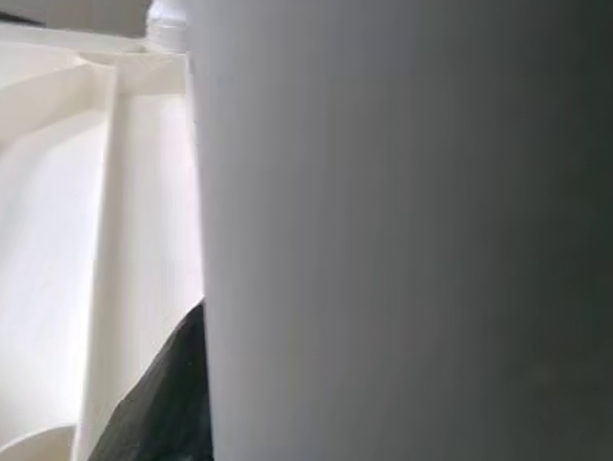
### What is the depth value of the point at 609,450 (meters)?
Around 0.057 meters.

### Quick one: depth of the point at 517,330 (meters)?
0.054 meters or so.

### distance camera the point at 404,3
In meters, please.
I'd estimate 0.044 meters.

